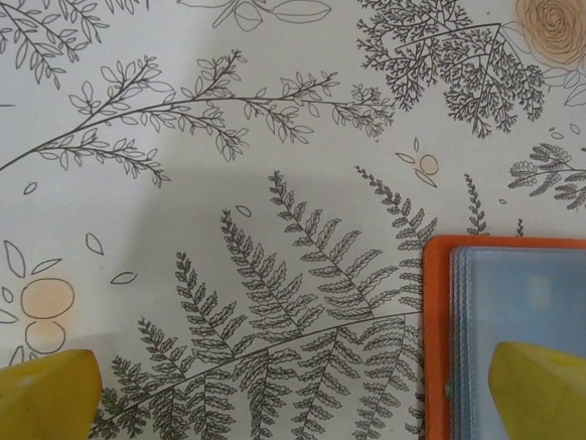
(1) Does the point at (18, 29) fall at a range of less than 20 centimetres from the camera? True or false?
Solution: true
